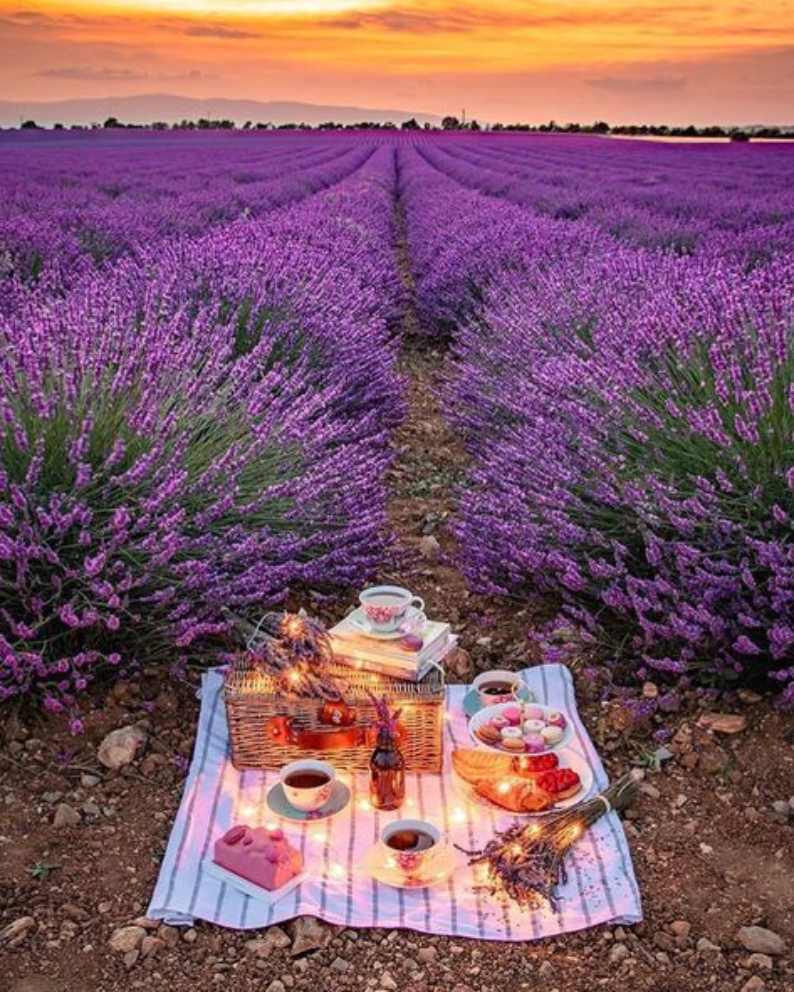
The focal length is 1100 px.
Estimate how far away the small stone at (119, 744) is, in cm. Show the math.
Endpoints: (139, 724), (106, 768)
Real size: about 14.6 cm
Size in the image = sqrt((139 - 106)^2 + (768 - 724)^2) = 55 px
Depth = focal length * real size / size in the image = 1100 * 14.6 / 55 = 292.0 cm
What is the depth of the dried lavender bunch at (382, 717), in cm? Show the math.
Endpoints: (367, 692), (398, 741)
Real size: about 14.4 cm
Size in the image = sqrt((398 - 367)^2 + (741 - 692)^2) = 58 px
Depth = focal length * real size / size in the image = 1100 * 14.4 / 58 = 273.1 cm
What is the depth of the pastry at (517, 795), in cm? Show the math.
Endpoints: (471, 785), (554, 802)
Real size: about 21.0 cm
Size in the image = sqrt((554 - 471)^2 + (802 - 785)^2) = 85 px
Depth = focal length * real size / size in the image = 1100 * 21.0 / 85 = 271.8 cm
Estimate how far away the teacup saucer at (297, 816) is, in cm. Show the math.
Endpoints: (266, 804), (349, 800)
Real size: about 20.5 cm
Size in the image = sqrt((349 - 266)^2 + (804 - 800)^2) = 83 px
Depth = focal length * real size / size in the image = 1100 * 20.5 / 83 = 271.7 cm
